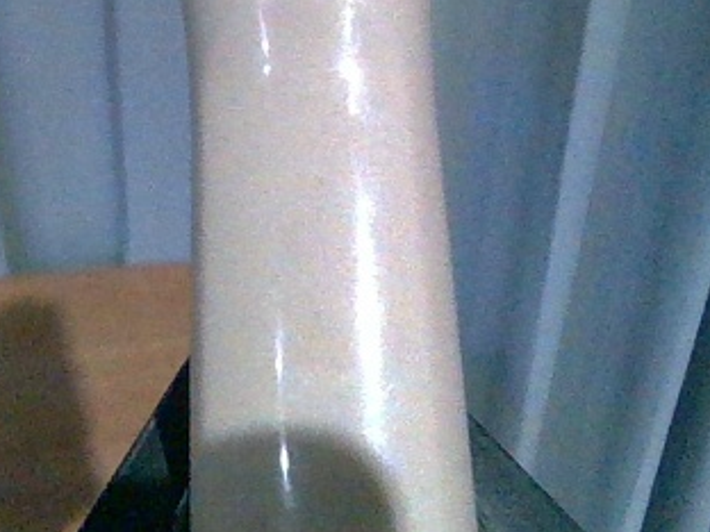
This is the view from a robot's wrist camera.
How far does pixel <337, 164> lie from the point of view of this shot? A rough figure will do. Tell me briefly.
Maybe 76 mm.

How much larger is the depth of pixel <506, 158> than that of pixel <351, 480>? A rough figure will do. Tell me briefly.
Approximately 655 mm.

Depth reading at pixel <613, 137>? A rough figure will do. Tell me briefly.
Roughly 718 mm.

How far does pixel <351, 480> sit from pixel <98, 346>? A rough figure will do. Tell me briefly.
Around 602 mm.

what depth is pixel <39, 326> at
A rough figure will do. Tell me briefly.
Roughly 659 mm.

